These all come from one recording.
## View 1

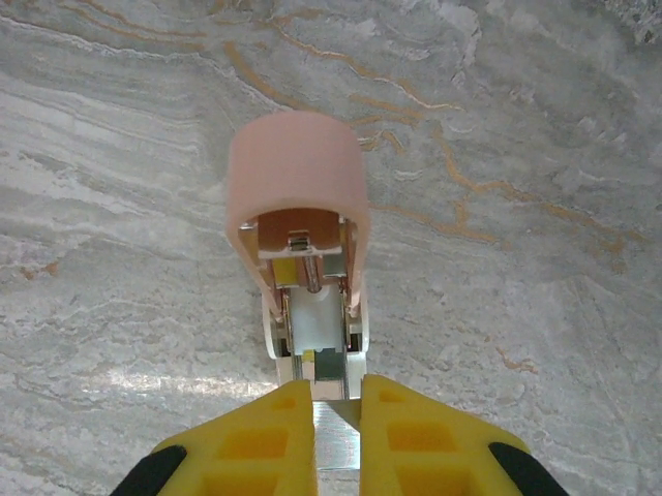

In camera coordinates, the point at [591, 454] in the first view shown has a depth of 13.6 centimeters.
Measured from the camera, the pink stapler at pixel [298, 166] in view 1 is 5.9 centimeters away.
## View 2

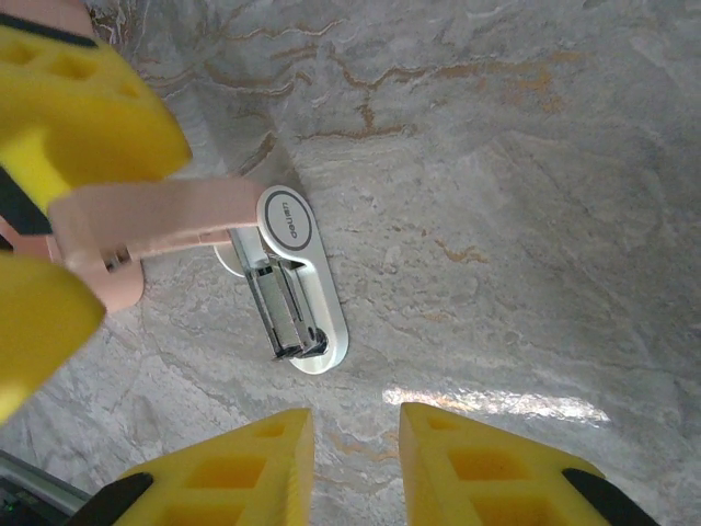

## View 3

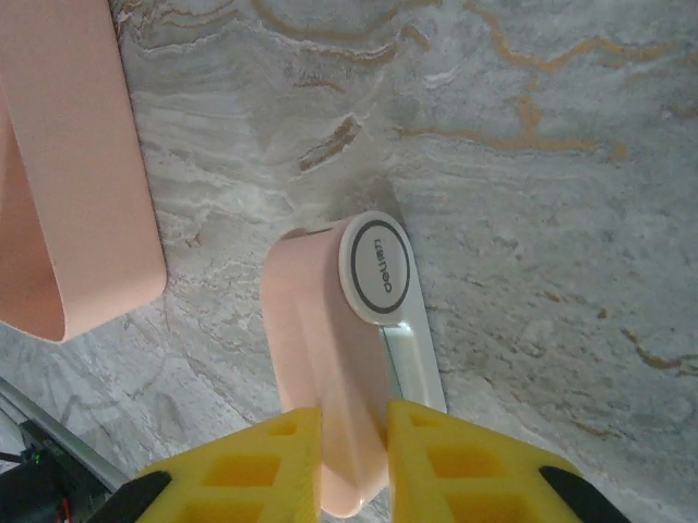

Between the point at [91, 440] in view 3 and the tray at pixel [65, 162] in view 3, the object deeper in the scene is the point at [91, 440] in view 3.
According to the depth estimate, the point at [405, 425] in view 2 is 8.3 centimeters from the camera.
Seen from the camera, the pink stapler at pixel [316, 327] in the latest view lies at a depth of 8.8 centimeters.
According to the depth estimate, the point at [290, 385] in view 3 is 9.5 centimeters from the camera.
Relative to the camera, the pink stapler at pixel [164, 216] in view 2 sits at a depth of 11.1 centimeters.
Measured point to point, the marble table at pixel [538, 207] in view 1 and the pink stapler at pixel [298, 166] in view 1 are 9.7 centimeters apart.
